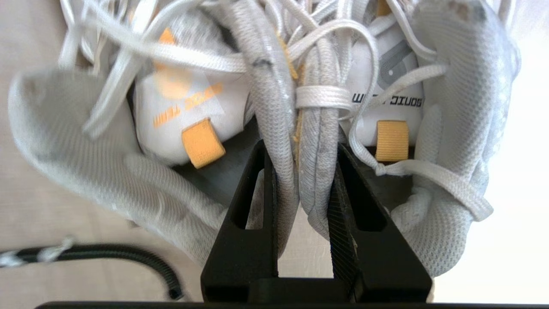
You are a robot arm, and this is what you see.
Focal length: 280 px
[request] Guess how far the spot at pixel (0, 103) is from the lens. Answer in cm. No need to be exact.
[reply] It's about 32 cm away.
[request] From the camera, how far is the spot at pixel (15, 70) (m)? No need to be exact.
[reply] It's 0.30 m away.
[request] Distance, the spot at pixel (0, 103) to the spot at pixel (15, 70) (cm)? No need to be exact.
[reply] Somewhere around 5 cm.
